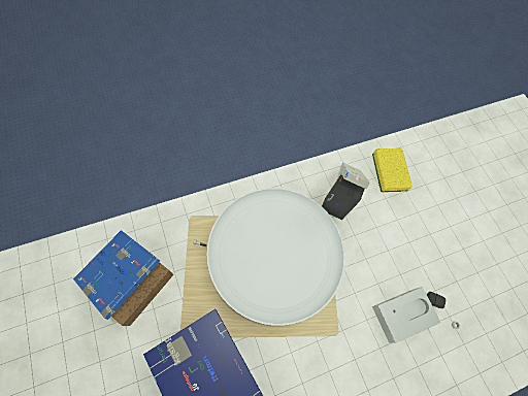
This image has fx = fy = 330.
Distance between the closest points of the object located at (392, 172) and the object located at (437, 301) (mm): 219
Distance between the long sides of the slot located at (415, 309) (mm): 29
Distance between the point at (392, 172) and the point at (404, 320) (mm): 308
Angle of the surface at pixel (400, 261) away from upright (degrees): 90
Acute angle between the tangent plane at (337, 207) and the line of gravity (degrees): 0
